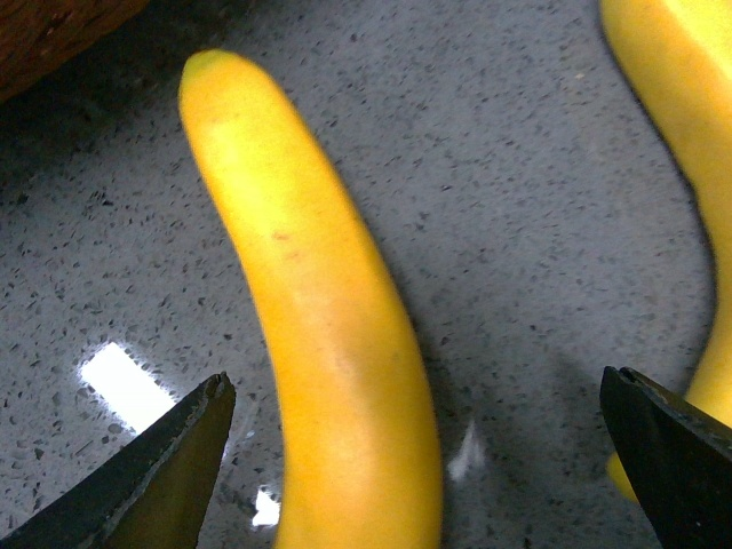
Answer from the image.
Operator: How far is point x=257, y=198 from where the picture was taken, in m? A rough figure will do.
Robot: Approx. 0.12 m.
Operator: How far back from the lens is point x=320, y=352, in m? A rough figure will do.
Robot: Approx. 0.10 m.
Operator: Is point x=643, y=326 out past 0.3 m from the camera? True or false?
Robot: False.
Operator: Work out how far point x=470, y=224 is from the camera's viewpoint. [m] A rough figure will do.
Robot: Approx. 0.16 m.
Operator: How far off is point x=674, y=141 from whoever took this picture, in m? A rough figure will do.
Robot: Approx. 0.16 m.
